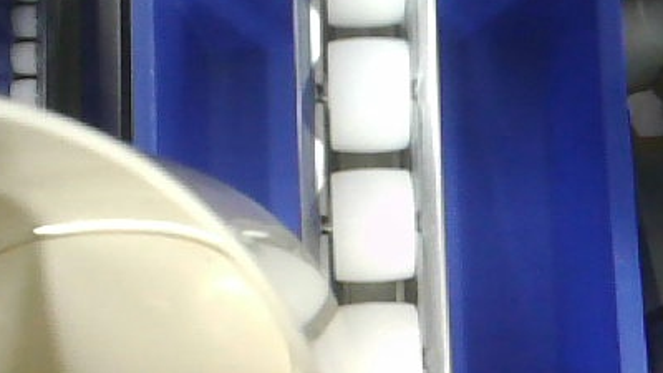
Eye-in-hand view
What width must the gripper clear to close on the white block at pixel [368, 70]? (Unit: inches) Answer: 0.9
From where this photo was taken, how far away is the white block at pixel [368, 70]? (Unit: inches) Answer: 8.8
